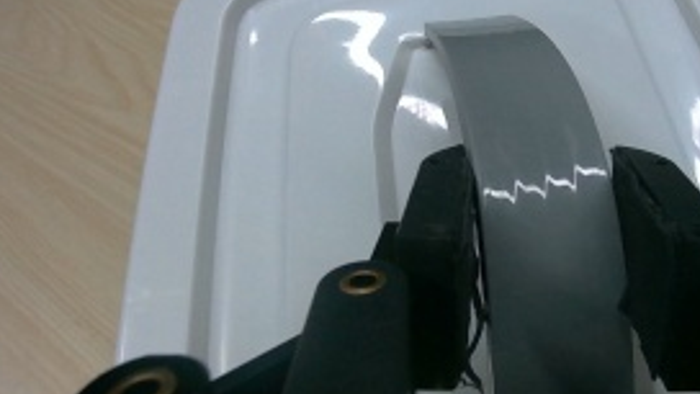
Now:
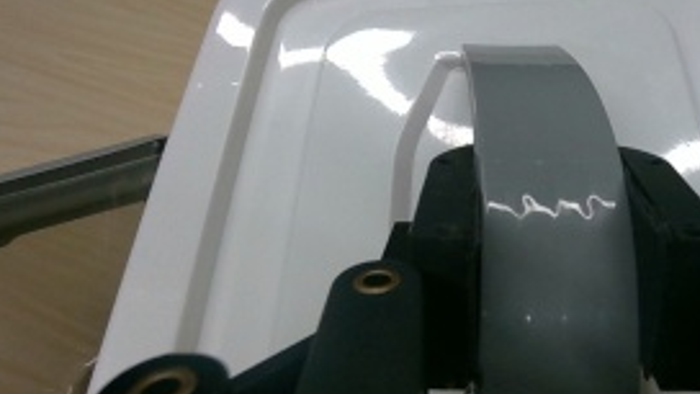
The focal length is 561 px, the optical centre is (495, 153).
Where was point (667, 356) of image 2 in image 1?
on the gripper
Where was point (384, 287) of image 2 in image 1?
on the gripper
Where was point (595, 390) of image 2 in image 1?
moved
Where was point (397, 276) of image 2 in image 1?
on the gripper
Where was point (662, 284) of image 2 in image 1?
on the gripper
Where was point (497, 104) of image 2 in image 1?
moved
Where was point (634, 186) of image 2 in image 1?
on the gripper
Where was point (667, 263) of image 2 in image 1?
on the gripper
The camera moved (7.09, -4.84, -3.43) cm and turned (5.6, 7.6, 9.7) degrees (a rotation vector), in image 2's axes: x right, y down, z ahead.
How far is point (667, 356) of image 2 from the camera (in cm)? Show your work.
Same point in image 1: it moves with the camera, so can't triangulate
Estimated depth ≈ 7.8 cm
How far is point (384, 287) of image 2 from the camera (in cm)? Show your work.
Same point in image 1: it moves with the camera, so can't triangulate
Estimated depth ≈ 6.9 cm
